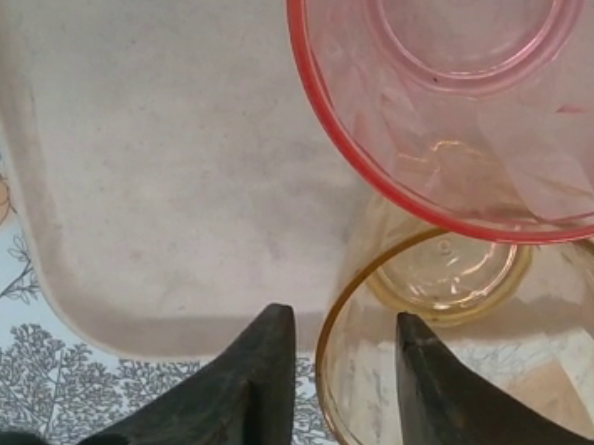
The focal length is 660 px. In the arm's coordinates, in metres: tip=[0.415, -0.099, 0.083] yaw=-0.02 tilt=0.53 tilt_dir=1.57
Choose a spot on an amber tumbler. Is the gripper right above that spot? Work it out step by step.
Amber tumbler: pixel (487, 348)
Where the gripper would land: (348, 227)
Error right in the picture: about 0.048 m
Error up in the picture: about -0.045 m
Picture right, in the arm's axes = (cos(yaw), sin(yaw)) = (cos(-0.02), sin(-0.02)) = (1.000, -0.020)
Picture up, in the arm's axes = (-sin(yaw), cos(yaw)) = (0.020, 1.000)
Move = error right * picture right + error up * picture up = 0.048 * (1.000, -0.020) + (-0.045) * (0.020, 1.000) = (0.047, -0.046) m
Target = tip + move = (0.415, -0.099) + (0.047, -0.046) = (0.462, -0.145) m
Length of the move = sqrt(0.047^2 + (-0.046)^2) = 0.066 m
Lined up (within 0.02 m)? 0.066 >= 0.02, so no
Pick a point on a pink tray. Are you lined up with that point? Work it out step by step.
Pink tray: pixel (143, 104)
Where the gripper would land: (348, 227)
Error right in the picture: about -0.062 m
Error up in the picture: about 0.040 m
Picture right, in the arm's axes = (cos(yaw), sin(yaw)) = (cos(-0.02), sin(-0.02)) = (1.000, -0.020)
Picture up, in the arm's axes = (-sin(yaw), cos(yaw)) = (0.020, 1.000)
Move = error right * picture right + error up * picture up = -0.062 * (1.000, -0.020) + 0.040 * (0.020, 1.000) = (-0.061, 0.041) m
Target = tip + move = (0.415, -0.099) + (-0.061, 0.041) = (0.354, -0.058) m
Length of the move = sqrt((-0.061)^2 + 0.041^2) = 0.073 m
Lined up (within 0.02 m)? 0.073 >= 0.02, so no
